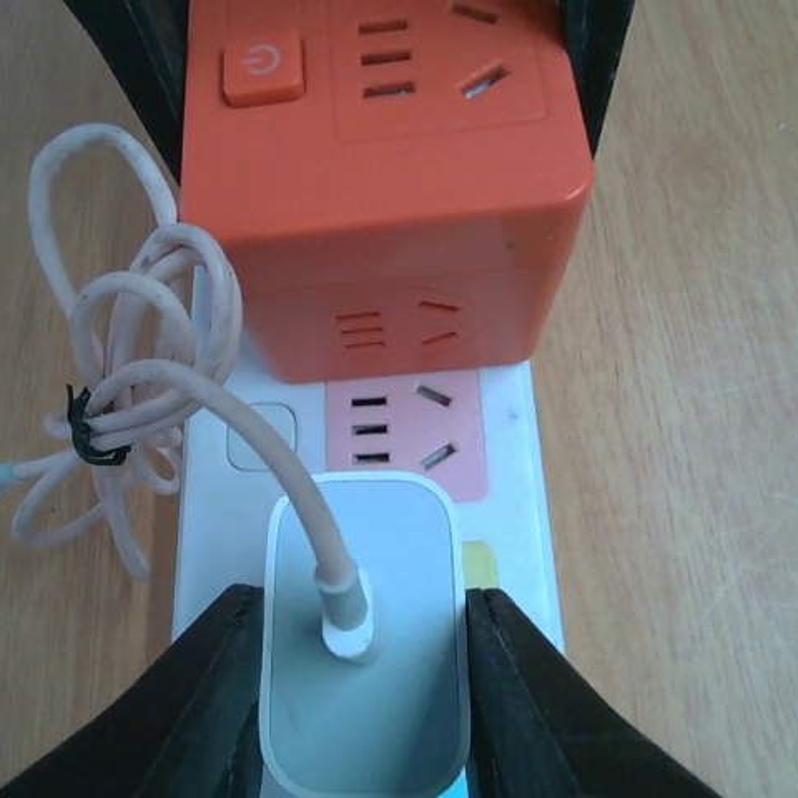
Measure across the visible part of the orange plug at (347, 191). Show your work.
Actual size ≈ 5.6 cm
Opposite edges: (183, 191), (589, 191)
Size in pixels = 589 − 183 = 406 px
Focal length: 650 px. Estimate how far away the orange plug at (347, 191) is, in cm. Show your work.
Depth = focal length × actual size / size in pixels = 650 × 5.6 / 406 = 9.0 cm
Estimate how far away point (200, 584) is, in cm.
13.3
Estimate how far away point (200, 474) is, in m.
0.141
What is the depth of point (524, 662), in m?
0.068
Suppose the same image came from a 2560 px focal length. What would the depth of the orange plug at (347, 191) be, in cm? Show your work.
Depth = focal length × actual size / size in pixels = 2560 × 5.6 / 406 = 35.3 cm
